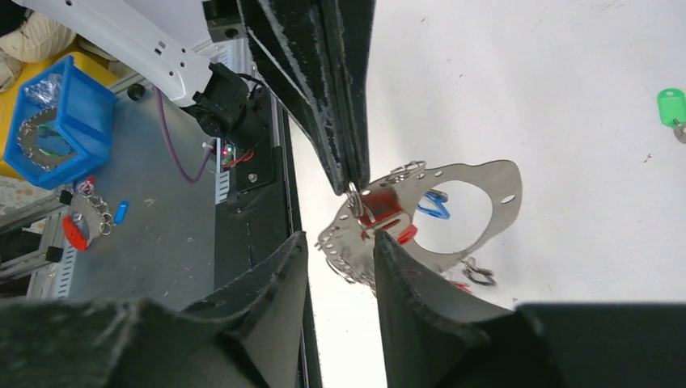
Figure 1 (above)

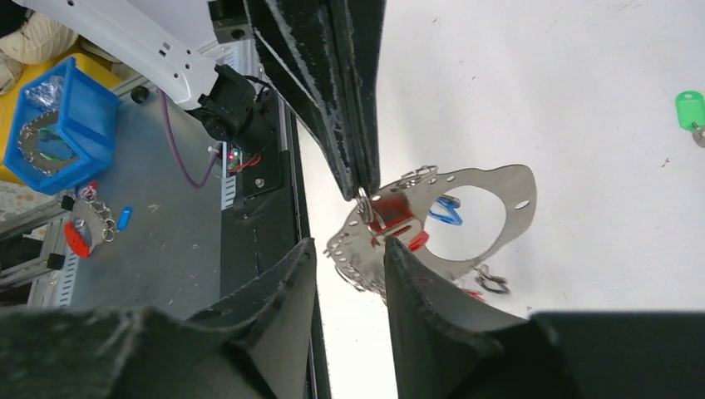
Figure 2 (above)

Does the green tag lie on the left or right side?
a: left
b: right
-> b
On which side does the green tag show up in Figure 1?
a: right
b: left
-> a
